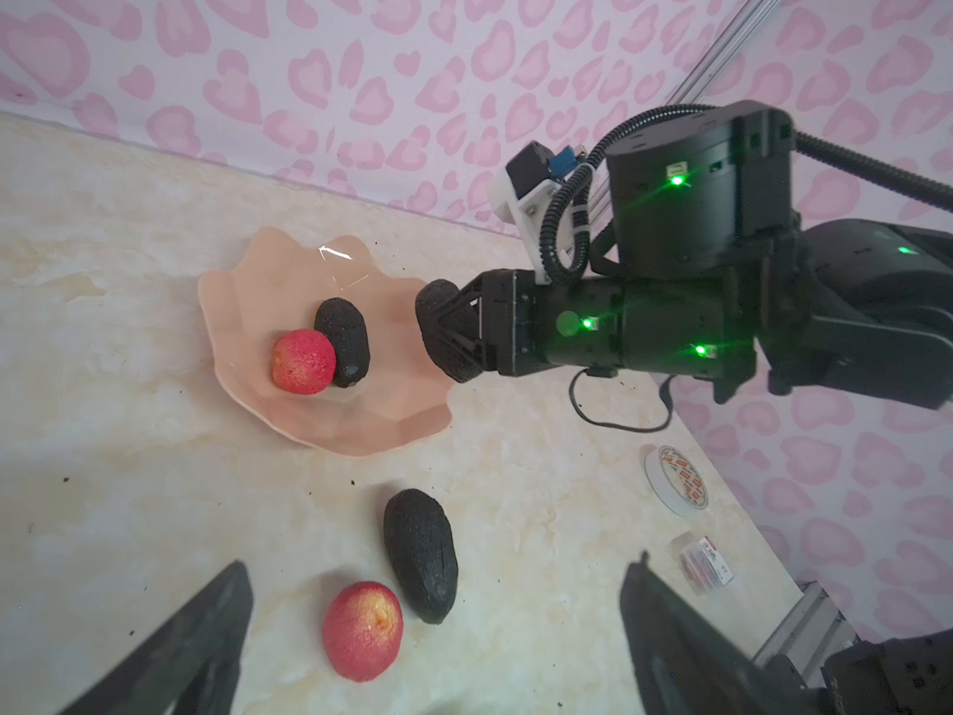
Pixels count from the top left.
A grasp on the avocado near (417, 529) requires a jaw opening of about 4.9cm.
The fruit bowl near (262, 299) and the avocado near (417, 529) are 24.5cm apart.
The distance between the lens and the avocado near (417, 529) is 30.7cm.
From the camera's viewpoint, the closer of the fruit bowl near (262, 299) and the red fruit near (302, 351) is the red fruit.
